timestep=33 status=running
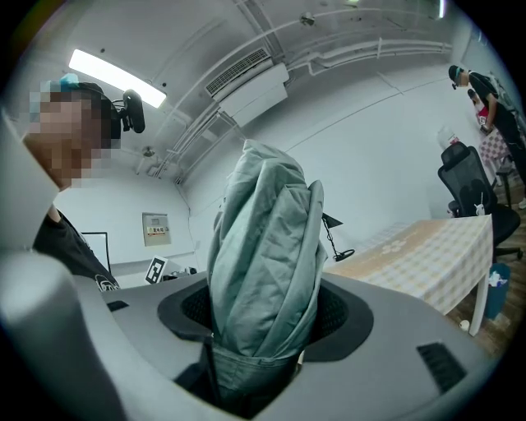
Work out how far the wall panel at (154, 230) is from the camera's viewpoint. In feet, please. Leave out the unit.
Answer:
5.4
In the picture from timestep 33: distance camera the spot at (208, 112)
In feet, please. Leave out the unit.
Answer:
5.0
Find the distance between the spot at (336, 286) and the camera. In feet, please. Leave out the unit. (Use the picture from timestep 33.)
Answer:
0.2
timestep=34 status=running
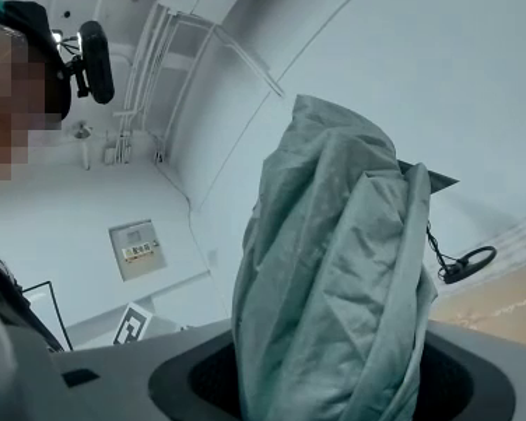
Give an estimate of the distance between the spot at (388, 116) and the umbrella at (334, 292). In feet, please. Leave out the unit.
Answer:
3.4
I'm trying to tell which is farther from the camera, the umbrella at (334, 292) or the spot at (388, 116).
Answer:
spot at (388, 116)
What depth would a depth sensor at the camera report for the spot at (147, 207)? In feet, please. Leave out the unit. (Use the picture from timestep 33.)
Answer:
5.5
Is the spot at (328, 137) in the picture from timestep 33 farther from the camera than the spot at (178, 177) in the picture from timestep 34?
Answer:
No
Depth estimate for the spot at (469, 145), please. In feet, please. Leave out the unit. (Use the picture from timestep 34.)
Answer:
1.9
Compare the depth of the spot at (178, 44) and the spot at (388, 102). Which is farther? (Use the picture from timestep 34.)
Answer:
spot at (178, 44)
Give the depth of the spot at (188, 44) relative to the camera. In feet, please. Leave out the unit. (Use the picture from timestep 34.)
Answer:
6.1
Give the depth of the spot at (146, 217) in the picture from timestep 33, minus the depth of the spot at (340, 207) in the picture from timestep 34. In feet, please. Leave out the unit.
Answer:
5.0
